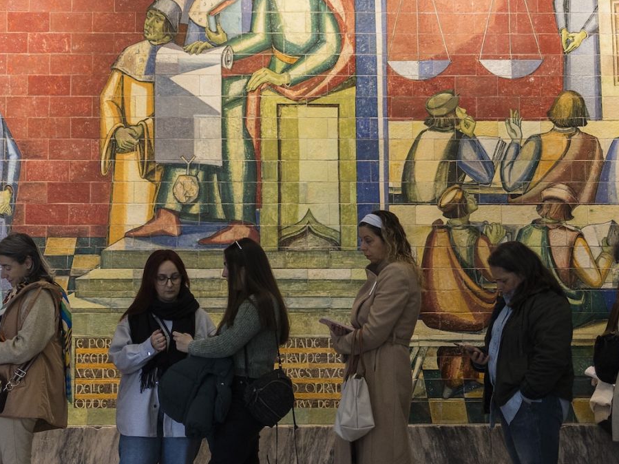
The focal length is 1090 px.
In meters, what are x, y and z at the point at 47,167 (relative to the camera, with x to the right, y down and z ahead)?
(-1.85, -0.45, 7.65)

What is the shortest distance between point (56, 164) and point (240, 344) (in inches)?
123

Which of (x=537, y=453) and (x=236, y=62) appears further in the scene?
(x=236, y=62)

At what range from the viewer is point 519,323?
529cm

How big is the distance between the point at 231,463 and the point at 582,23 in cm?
449

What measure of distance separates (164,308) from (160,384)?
0.41 metres

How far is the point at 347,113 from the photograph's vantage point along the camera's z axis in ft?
25.6

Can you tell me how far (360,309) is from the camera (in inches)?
209

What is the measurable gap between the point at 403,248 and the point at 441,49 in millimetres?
2911

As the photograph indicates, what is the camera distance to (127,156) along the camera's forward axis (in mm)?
7681

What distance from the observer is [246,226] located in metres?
7.68

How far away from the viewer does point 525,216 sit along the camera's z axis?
7.78 m

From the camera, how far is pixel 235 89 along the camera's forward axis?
7757 millimetres

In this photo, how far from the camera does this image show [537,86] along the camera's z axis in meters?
7.87

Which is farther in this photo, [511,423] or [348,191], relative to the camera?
[348,191]

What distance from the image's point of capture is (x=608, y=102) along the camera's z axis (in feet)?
25.9

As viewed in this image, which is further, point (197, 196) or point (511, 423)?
point (197, 196)

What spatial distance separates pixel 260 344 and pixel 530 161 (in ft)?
10.9

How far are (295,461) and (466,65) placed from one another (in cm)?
304

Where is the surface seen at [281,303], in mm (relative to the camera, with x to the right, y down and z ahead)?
(-135, 347, 5334)

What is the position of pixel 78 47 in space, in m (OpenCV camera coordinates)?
(-1.66, -1.32, 7.76)
